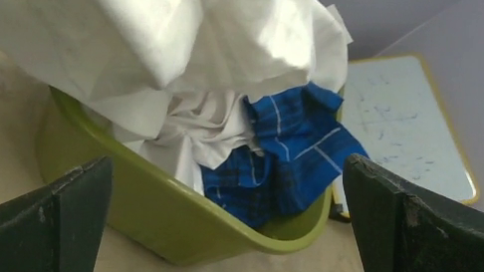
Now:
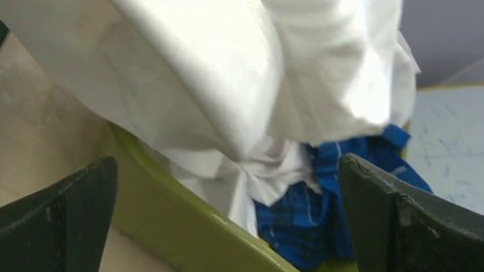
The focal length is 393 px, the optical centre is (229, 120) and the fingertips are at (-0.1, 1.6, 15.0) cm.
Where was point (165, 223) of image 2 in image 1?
[115, 190]
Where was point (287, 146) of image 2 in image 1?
[229, 112]
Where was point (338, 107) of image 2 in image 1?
[256, 46]
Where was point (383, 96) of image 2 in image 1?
[304, 42]
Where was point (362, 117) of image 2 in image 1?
[280, 57]
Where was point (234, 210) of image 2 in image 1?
[180, 172]
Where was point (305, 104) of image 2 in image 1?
[228, 47]
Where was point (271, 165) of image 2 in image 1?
[214, 131]
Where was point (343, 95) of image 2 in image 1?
[259, 34]
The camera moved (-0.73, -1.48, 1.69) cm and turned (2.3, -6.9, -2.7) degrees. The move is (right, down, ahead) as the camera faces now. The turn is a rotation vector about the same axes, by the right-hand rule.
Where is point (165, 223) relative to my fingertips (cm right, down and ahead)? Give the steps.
In image 1: (115, 190)
Lens distortion: small
Corrected for the turn = (115, 190) rotated by (-2.3, 6.9, 2.7) degrees = (161, 200)
Shift in y = 200 − 223 = -23 px
Pixels from centre = 200 − 120 = 80 px
Depth = (focal length × move down − pixels from centre × move ahead) / shift = (393 × (-1.48) − 80 × 1.69) / (-23) = (-581.64 − 135.2) / (-23) = -716.84 / (-23) = 31.2 cm
Right of the camera = (x − centre x) × depth / focal length = (165 − 229) × 31.2 / 393 = -5.1 cm
Down from the camera = (y − centre y) × depth / focal length = (223 − 120) × 31.2 / 393 = 8.2 cm
From the fingertips = (right, down, depth) − fingertips = (-5.1, 8.2, 31.2) − (-0.1, 1.6, 15.0) = (-5.0, 6.6, 16.2) cm
Is that point where the fingertips would close? no
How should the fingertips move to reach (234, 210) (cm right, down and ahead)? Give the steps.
In image 1: (180, 172)
Lens distortion: small
Corrected for the turn = (180, 172) rotated by (-2.3, 6.9, 2.7) degrees = (225, 186)
Shift in y = 186 − 210 = -24 px
Pixels from centre = 186 − 120 = 66 px
Depth = (focal length × move down − pixels from centre × move ahead) / shift = (393 × (-1.48) − 66 × 1.69) / (-24) = (-581.64 − 111.54) / (-24) = -693.18 / (-24) = 28.9 cm
Right of the camera = (x − centre x) × depth / focal length = (234 − 229) × 28.9 / 393 = 0.4 cm
Down from the camera = (y − centre y) × depth / focal length = (210 − 120) × 28.9 / 393 = 6.6 cm
From the fingertips = (right, down, depth) − fingertips = (0.4, 6.6, 28.9) − (-0.1, 1.6, 15.0) = (0.5, 5.0, 13.9) cm
Is that point where the fingertips would close? no
